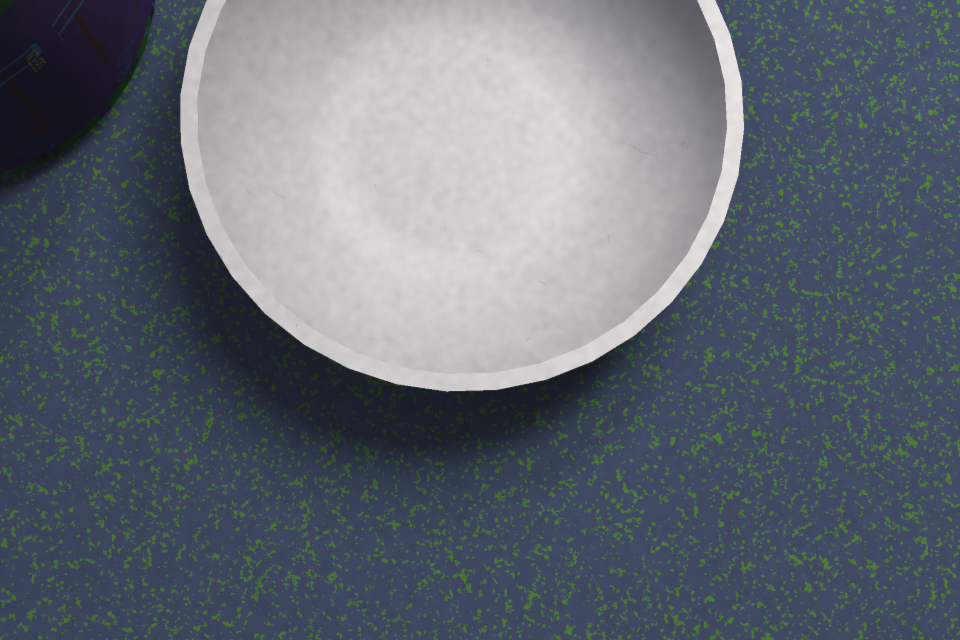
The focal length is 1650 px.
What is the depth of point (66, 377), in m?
0.312
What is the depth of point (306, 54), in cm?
31.3
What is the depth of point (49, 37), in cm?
27.0
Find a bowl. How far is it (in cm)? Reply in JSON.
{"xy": [462, 173], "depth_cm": 31.6}
